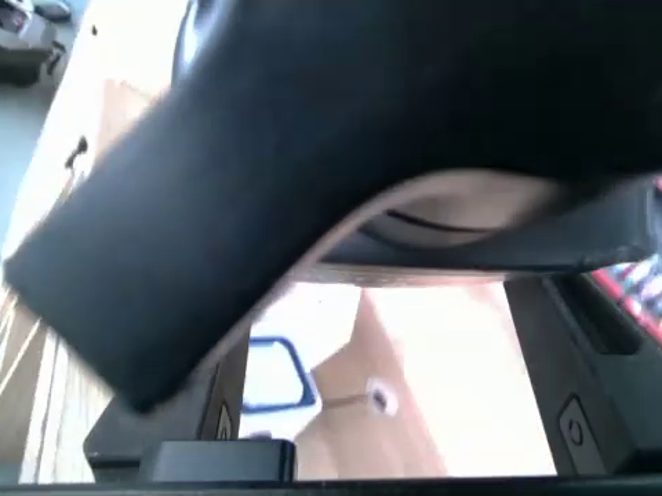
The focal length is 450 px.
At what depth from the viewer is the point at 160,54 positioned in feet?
2.500

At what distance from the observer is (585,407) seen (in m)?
0.081

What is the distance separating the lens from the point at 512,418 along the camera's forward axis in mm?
513

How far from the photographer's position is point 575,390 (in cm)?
8.4

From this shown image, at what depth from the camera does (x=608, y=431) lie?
0.242 ft

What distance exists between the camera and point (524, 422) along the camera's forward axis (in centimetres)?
50.0
